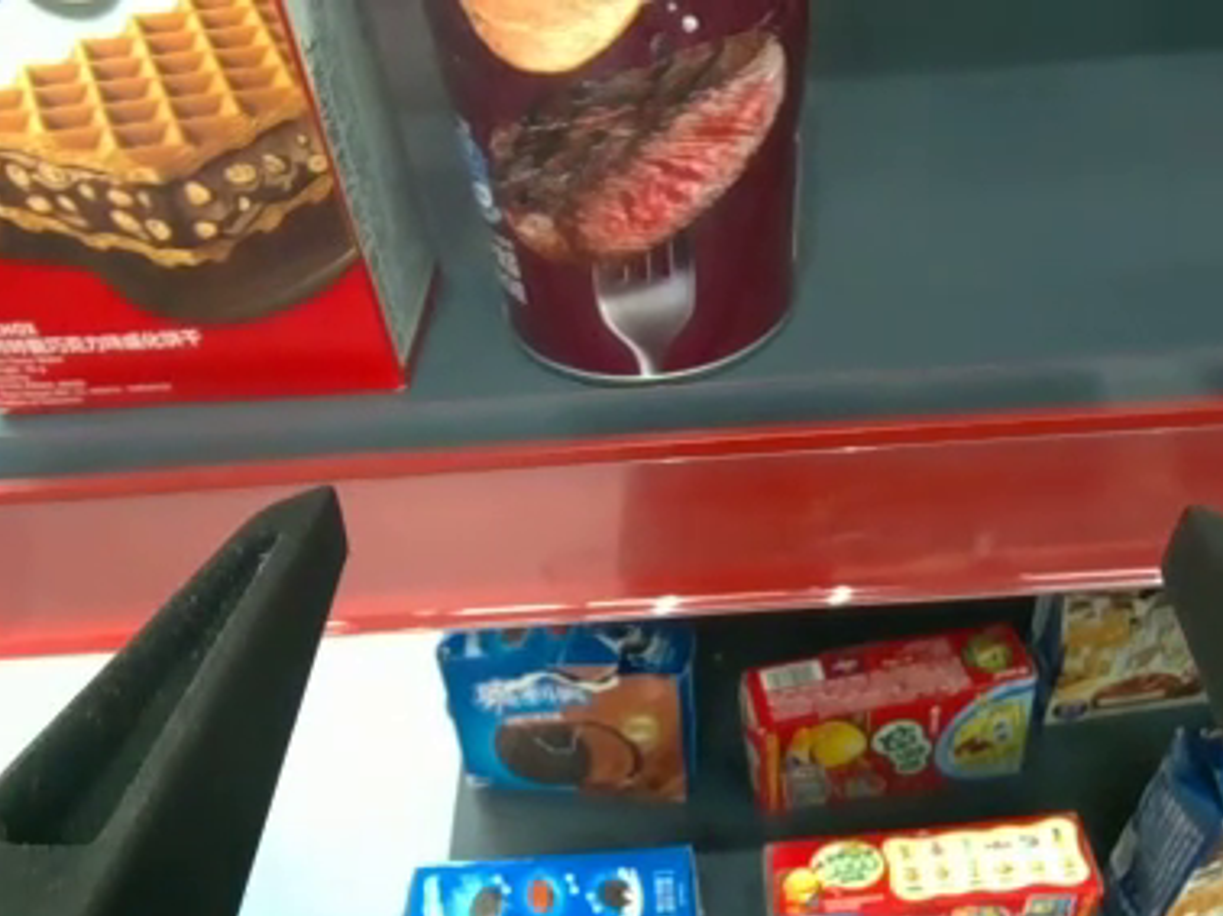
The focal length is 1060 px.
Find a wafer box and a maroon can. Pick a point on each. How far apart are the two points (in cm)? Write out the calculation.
Wafer box: at (111, 163), depth: about 18.5 cm
Maroon can: at (622, 95), depth: about 17.8 cm
Offset in the image plane: about 9.1 cm
Depth offset = 18.5 - 17.8 = 0.7 cm
Straight-line distance = sqrt(offset in the image plane^2 + depth offset^2) = sqrt(9.1^2 + 0.7^2) = 9.1 cm
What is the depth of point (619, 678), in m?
0.50
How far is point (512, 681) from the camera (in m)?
0.51
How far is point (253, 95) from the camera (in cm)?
17.8
